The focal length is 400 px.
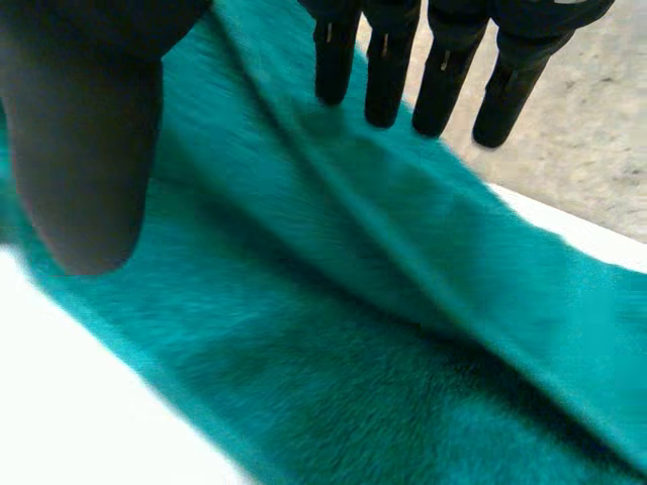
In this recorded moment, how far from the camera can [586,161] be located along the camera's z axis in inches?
20.24

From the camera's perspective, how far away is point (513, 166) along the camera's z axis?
56.9 centimetres

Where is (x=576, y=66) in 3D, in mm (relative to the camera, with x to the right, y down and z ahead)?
(323, -218, 497)

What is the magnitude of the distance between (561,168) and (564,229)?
11.2 centimetres

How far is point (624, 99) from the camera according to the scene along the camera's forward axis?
0.477 meters

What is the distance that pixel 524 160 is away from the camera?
55.8cm

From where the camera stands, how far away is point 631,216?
1.639 ft

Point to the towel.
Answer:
(354, 334)

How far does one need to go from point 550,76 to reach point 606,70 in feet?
0.195

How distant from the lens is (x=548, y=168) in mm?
542

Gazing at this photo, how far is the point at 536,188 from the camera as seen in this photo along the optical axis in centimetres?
55.7

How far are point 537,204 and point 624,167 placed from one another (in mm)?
105

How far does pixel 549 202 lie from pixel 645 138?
0.126 meters

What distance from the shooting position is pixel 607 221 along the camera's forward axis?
0.516m

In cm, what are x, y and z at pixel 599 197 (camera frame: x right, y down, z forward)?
(36.5, -5.4, 51.5)
